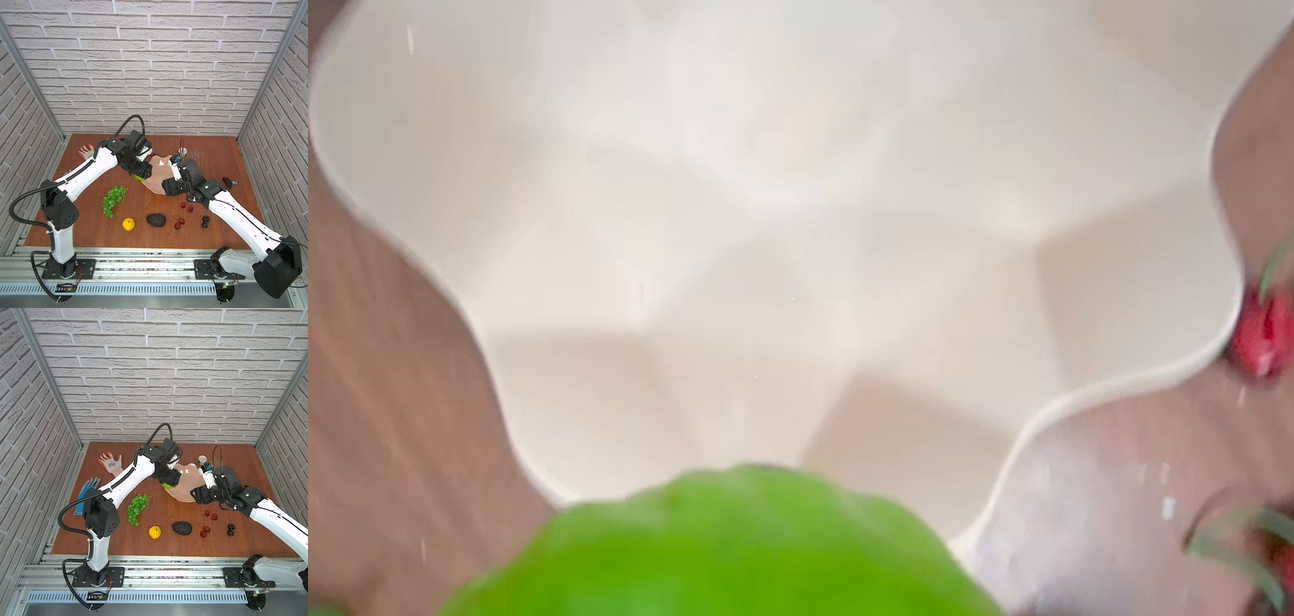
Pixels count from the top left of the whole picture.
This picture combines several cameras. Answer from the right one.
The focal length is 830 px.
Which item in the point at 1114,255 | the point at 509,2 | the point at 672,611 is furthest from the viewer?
the point at 1114,255

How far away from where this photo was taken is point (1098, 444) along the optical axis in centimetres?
31.7

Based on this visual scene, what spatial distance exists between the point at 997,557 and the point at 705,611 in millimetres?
262

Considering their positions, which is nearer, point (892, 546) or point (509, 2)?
point (892, 546)

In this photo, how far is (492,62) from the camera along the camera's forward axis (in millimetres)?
219

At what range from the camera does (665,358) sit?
242mm

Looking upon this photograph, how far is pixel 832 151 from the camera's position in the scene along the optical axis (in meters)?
0.268

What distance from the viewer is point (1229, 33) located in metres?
0.242

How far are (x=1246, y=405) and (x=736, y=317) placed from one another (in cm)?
20.4

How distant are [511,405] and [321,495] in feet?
0.310

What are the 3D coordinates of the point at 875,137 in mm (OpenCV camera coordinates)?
(23, -52, 270)

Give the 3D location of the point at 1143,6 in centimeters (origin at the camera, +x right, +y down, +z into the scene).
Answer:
(10.0, -8.4, 25.4)

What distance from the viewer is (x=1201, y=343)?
0.237 metres

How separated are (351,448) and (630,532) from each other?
0.734 feet

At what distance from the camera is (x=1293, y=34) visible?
1.055 feet

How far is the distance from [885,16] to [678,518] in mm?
232

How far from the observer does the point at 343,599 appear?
10.12 inches

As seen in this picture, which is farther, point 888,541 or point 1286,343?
point 1286,343

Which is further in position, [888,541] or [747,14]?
[747,14]

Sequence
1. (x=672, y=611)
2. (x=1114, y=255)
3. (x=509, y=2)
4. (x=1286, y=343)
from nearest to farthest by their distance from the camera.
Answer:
(x=672, y=611), (x=509, y=2), (x=1114, y=255), (x=1286, y=343)

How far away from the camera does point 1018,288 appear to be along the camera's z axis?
0.245m

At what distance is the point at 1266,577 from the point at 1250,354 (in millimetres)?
86

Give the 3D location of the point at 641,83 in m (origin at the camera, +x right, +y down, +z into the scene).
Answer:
(-0.051, -0.065, 0.252)
